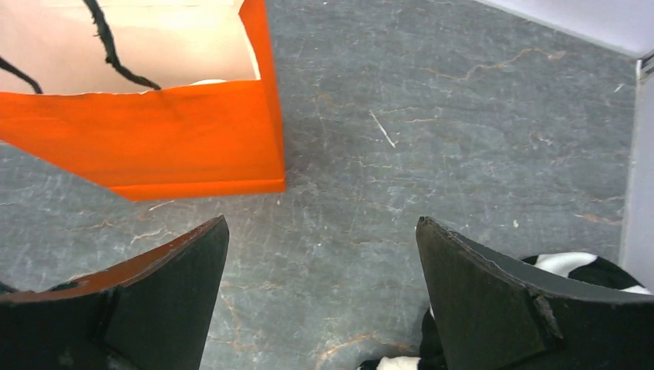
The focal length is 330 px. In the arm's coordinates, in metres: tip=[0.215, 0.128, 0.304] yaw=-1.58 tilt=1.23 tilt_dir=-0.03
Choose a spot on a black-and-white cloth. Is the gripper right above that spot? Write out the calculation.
Black-and-white cloth: at (582, 266)
Spot straight below the gripper: (313, 275)
Error right in the image ≈ 0.349 m
Error up in the image ≈ 0.010 m
Image right, in the arm's axes = (cos(yaw), sin(yaw)) = (cos(-1.58), sin(-1.58)) = (-0.009, -1.000)
Image up, in the arm's axes = (-sin(yaw), cos(yaw)) = (1.000, -0.009)
Move = error right * image right + error up * image up = 0.349 * (-0.009, -1.000) + 0.010 * (1.000, -0.009) = (0.007, -0.349) m
New position = tip + move = (0.215, 0.128) + (0.007, -0.349) = (0.222, -0.221) m
Length of the move = sqrt(0.007^2 + (-0.349)^2) = 0.349 m
Lined up (within 0.02 m)? 0.349 >= 0.02, so no
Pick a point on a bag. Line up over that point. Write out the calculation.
Bag: at (183, 140)
Spot straight below the gripper: (313, 275)
Error right in the image ≈ -0.109 m
Error up in the image ≈ 0.091 m
Image right, in the arm's axes = (cos(yaw), sin(yaw)) = (cos(-1.58), sin(-1.58)) = (-0.009, -1.000)
Image up, in the arm's axes = (-sin(yaw), cos(yaw)) = (1.000, -0.009)
Move = error right * image right + error up * image up = -0.109 * (-0.009, -1.000) + 0.091 * (1.000, -0.009) = (0.092, 0.108) m
New position = tip + move = (0.215, 0.128) + (0.092, 0.108) = (0.307, 0.236) m
Length of the move = sqrt(0.092^2 + 0.108^2) = 0.142 m
Lined up before the move (within 0.02 m)? 0.142 >= 0.02, so no
